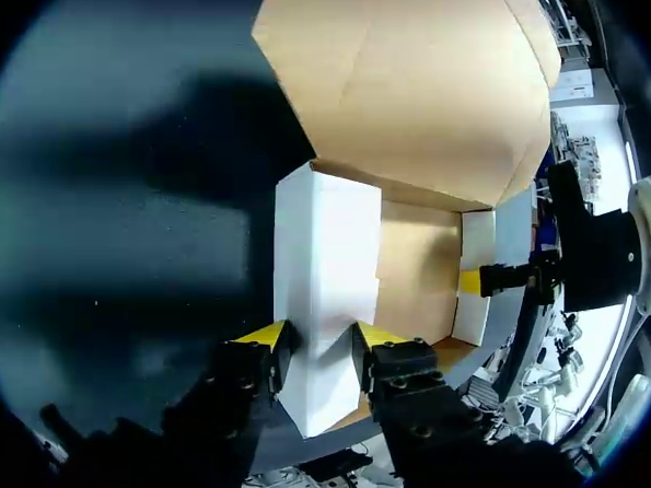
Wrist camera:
<question>How much distance separates the camera from the point at x=188, y=384? Use m. Round it.</question>
<answer>0.10</answer>
<question>So how far away from us is the point at x=388, y=259 in this picture? Use m. Round it.</question>
<answer>0.16</answer>
<question>Depth reading at the point at x=430, y=360? Use m. Round it.</question>
<answer>0.07</answer>
<question>Distance to the point at x=423, y=313 exceeds distance to the point at x=173, y=402 by how much? Use m. Round it.</question>
<answer>0.09</answer>
<question>How far does the point at x=393, y=232 sit from the point at x=423, y=313? Use m. Round it.</question>
<answer>0.08</answer>
<question>Is the point at x=127, y=208 less than 0.034 meters out from the lens?</question>
<answer>no</answer>
<question>Estimate the camera's range to the point at x=393, y=232. Use m. Round it.</question>
<answer>0.16</answer>
